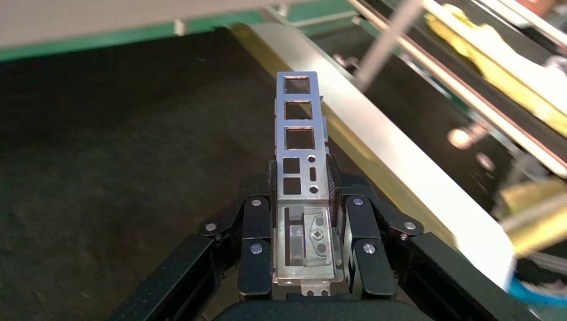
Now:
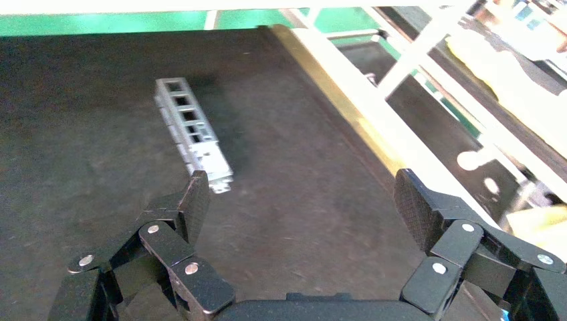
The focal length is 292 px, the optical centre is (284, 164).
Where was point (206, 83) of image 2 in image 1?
[156, 100]
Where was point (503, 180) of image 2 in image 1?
[497, 153]
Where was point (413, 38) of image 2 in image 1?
[389, 19]
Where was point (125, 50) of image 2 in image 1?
[59, 73]
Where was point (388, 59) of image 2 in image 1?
[371, 40]
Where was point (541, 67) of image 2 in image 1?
[528, 33]
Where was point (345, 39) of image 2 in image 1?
[324, 24]
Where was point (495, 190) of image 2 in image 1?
[489, 165]
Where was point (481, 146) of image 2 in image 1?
[472, 121]
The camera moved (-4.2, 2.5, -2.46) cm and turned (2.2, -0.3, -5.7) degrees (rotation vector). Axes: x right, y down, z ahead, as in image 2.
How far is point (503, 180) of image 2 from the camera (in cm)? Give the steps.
In image 1: (497, 153)
Lens distortion: small
Without the rotation = (497, 153) rotated by (-2.2, 0.3, 5.7) degrees = (499, 186)
Parallax in y = 186 - 180 = 6 px, too small to triangulate
Depth ≈ 135.1 cm
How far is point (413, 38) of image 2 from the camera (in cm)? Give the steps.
In image 1: (389, 19)
Lens distortion: small
Without the rotation = (389, 19) rotated by (-2.2, 0.3, 5.7) degrees = (402, 43)
Parallax in x = 402 - 413 = -11 px
Pixels from centre = 402 - 284 = 118 px
Depth = (focal length * move right - pixels from centre * move ahead) / parallax = (292 * (-4.2) - 118 * (-2.46)) / (-11) = (-1226.4 - (-290.28)) / (-11) = -936.12 / (-11) = 85.1 cm
